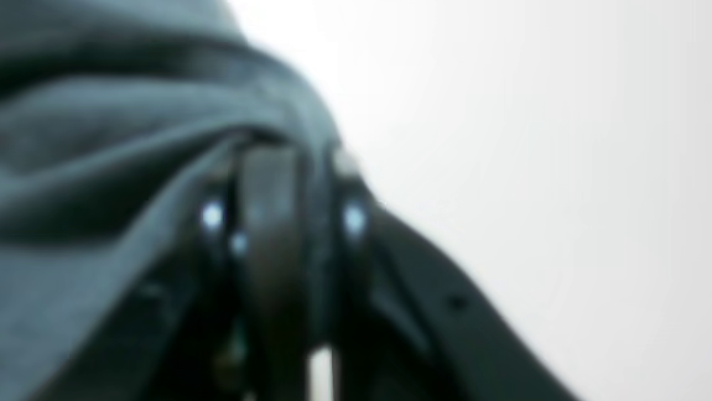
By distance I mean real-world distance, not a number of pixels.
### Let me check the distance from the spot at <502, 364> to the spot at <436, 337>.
0.008 meters

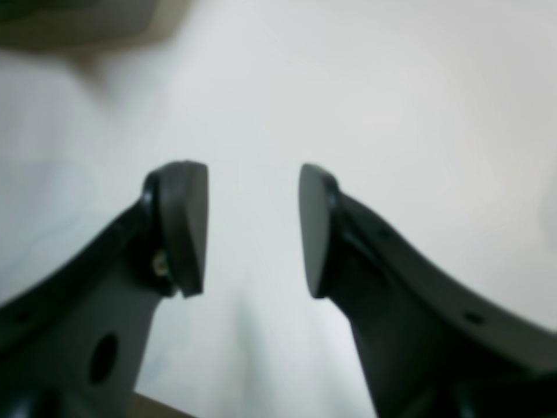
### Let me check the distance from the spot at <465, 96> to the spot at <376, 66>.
0.071 meters

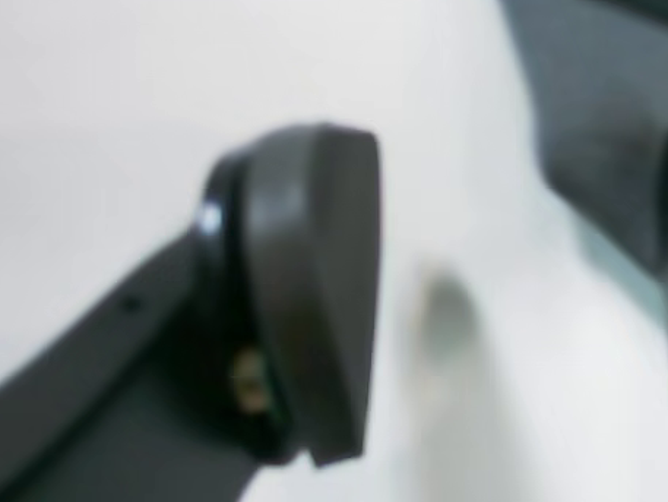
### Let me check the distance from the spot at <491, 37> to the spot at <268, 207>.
0.076 meters

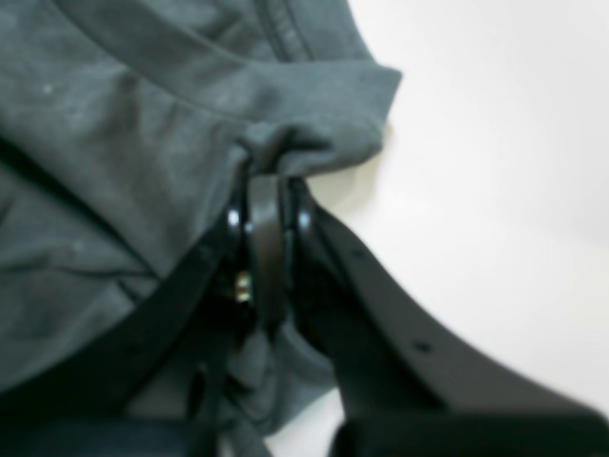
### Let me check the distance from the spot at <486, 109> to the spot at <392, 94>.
0.036 meters

